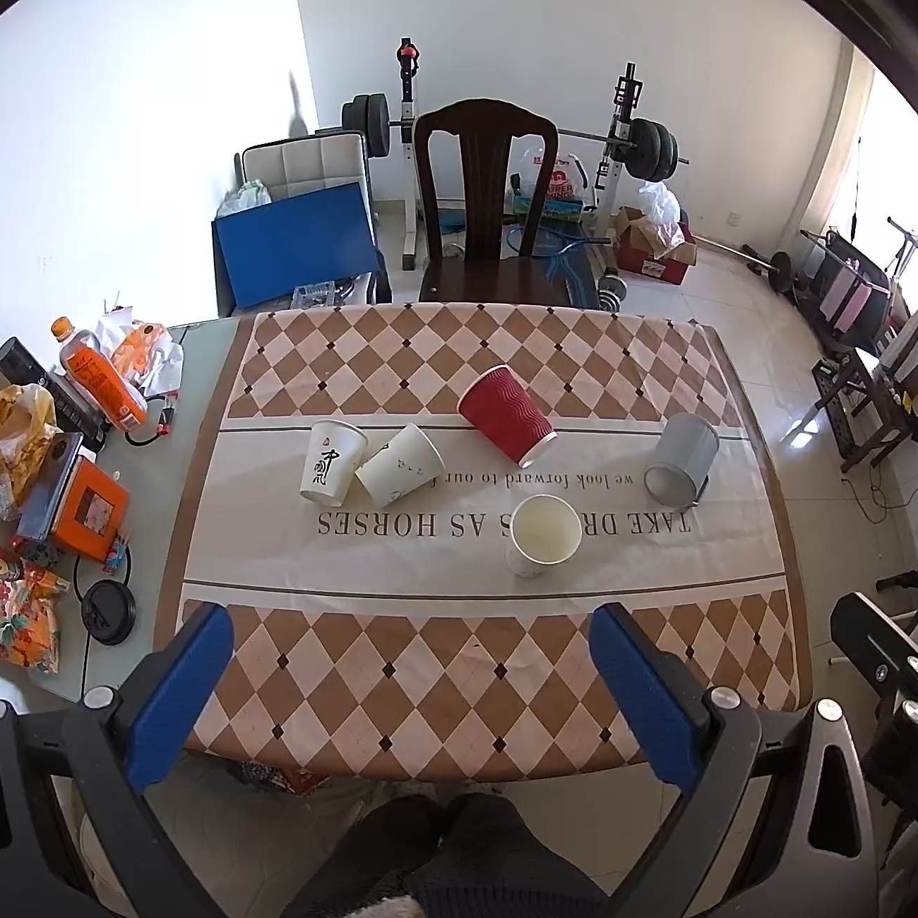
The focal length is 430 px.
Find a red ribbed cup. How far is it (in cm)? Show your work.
Location: (505, 415)
Opposite edges: (474, 380), (544, 450)
Size in pixels = √((544 − 474)² + (450 − 380)²) = 99 px
True size ≈ 12.2 cm
Depth = focal length × true size / size in pixels = 430 × 12.2 / 99 = 53.0 cm
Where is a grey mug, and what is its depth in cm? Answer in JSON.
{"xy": [683, 460], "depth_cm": 46.7}
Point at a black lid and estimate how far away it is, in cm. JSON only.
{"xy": [107, 613], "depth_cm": 46.7}
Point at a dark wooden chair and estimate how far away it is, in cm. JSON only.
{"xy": [487, 212], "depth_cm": 118.1}
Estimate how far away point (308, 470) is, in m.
0.518
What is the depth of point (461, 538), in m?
0.524
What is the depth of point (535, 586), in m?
0.489
